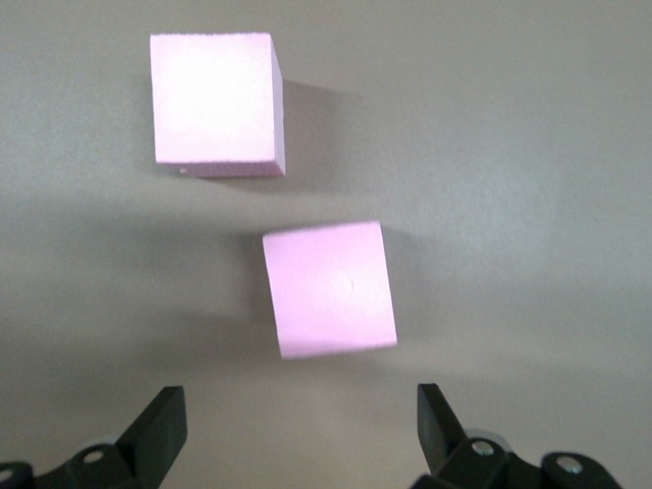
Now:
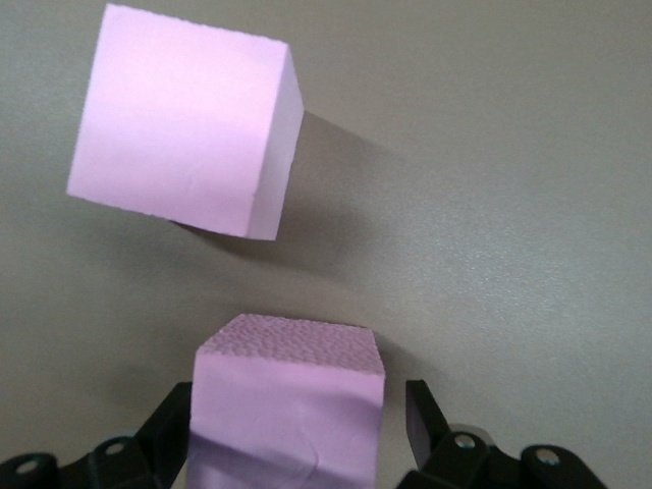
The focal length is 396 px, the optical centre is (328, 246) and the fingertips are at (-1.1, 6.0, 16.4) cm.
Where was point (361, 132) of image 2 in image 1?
[325, 85]
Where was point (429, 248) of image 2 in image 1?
[392, 153]
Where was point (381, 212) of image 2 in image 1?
[353, 136]
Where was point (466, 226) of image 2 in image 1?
[414, 133]
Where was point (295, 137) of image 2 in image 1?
[282, 98]
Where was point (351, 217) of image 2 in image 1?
[333, 145]
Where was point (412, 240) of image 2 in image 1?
[379, 151]
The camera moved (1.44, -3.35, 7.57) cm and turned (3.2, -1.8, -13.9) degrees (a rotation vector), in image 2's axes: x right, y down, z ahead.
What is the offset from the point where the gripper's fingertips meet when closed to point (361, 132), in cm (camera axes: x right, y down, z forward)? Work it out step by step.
Same point in image 1: (325, 85)
Lens distortion: small, but the point shifts too little to triangulate reliably
Depth ≈ 17.9 cm
Right of the camera = (x − centre x) × depth ÷ focal length = (361 − 328) × 17.9 ÷ 396 = 1.5 cm
Down from the camera = (y − centre y) × depth ÷ focal length = (132 − 246) × 17.9 ÷ 396 = -5.2 cm
From the fingertips = (right, down, depth) − fingertips = (1.5, -5.2, 17.9) − (-1.1, 6.0, 16.4) = (2.6, -11.2, 1.5) cm
Would closing now pinch that exact spot? no
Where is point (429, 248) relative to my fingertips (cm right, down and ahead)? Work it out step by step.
Same point in image 1: (392, 153)
Lens distortion: small
Without the rotation = (392, 153) rotated by (-3.2, 1.8, 13.9) degrees = (422, 195)
Parallax in y = 195 − 248 = -53 px
Pixels from centre = 195 − 246 = -51 px
Depth = (focal length × move down − pixels from centre × move ahead) ÷ parallax = (396 × (-3.35) − (-51) × 7.57) ÷ (-53) = (-1326.6 − (-386.07)) ÷ (-53) = -940.53 ÷ (-53) = 17.7 cm
Right of the camera = (x − centre x) × depth ÷ focal length = (429 − 328) × 17.7 ÷ 396 = 4.5 cm
Down from the camera = (y − centre y) × depth ÷ focal length = (248 − 246) × 17.7 ÷ 396 = 0.1 cm
From the fingertips = (right, down, depth) − fingertips = (4.5, 0.1, 17.7) − (-1.1, 6.0, 16.4) = (5.6, -5.9, 1.3) cm
Would closing now pinch that exact spot? no
